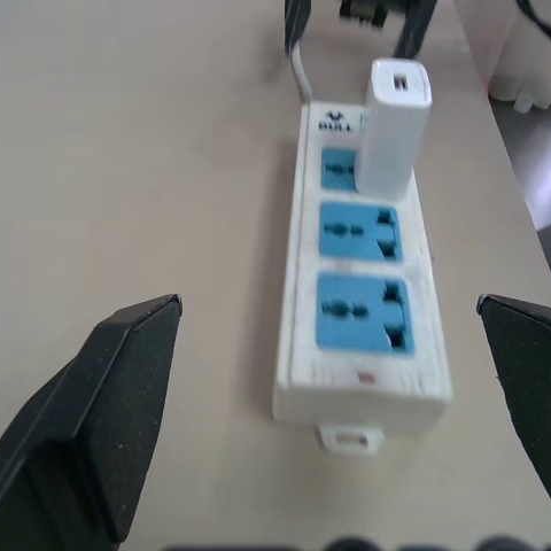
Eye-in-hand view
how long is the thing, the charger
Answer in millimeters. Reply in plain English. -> Best guess, 55 mm.
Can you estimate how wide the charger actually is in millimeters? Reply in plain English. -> 22 mm or so.
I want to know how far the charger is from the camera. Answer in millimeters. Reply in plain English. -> Depth: 167 mm.
